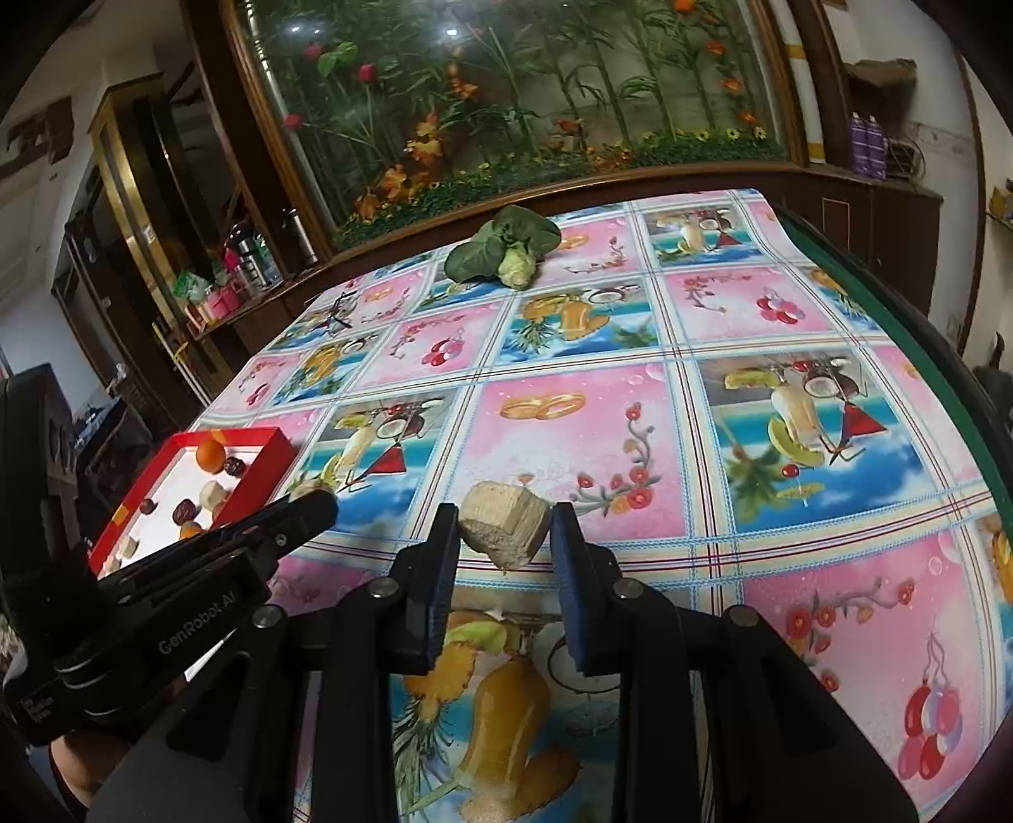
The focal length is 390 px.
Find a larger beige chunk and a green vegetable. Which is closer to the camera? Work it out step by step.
Larger beige chunk: pixel (504, 521), depth: about 10.3 cm
Green vegetable: pixel (508, 247), depth: about 37.5 cm
Compare the depths: 10.3 < 37.5
Closer to the camera: larger beige chunk
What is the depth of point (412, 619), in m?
0.070
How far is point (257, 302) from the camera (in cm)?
131.5
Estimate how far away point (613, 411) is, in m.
0.207
